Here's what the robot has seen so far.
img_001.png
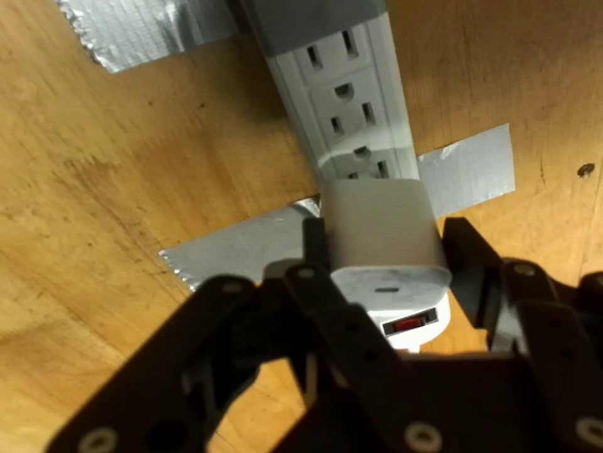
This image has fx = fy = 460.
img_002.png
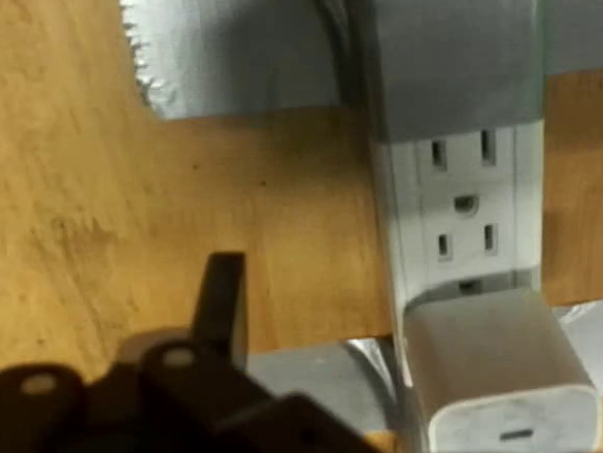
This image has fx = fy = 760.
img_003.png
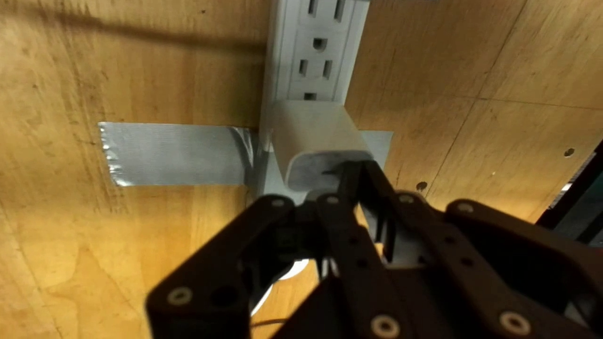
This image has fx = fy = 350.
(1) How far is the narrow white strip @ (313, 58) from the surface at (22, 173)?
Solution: Looks like 19.6cm.
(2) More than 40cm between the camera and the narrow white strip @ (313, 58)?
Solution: nope
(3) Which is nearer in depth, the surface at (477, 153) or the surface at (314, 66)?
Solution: The surface at (314, 66) is the nearer one.
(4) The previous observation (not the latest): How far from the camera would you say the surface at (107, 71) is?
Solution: 21.5cm, roughly.
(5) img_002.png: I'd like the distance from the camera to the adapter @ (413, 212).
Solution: Maybe 20.8cm.
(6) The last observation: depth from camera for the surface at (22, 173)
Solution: Approximately 21.8cm.
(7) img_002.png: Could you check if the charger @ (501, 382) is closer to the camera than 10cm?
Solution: nope
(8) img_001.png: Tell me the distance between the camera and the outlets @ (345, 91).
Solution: The camera is 17.5cm from the outlets @ (345, 91).
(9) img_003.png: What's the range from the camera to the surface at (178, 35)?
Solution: The depth is 18.5cm.
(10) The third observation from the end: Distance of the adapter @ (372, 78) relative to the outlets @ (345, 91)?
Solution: Somewhere around 1.2cm.
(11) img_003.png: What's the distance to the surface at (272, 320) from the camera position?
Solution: Depth: 37.9cm.
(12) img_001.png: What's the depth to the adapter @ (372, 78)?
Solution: That's 16.8cm.
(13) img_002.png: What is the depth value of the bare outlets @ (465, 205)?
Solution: It's about 21.1cm away.
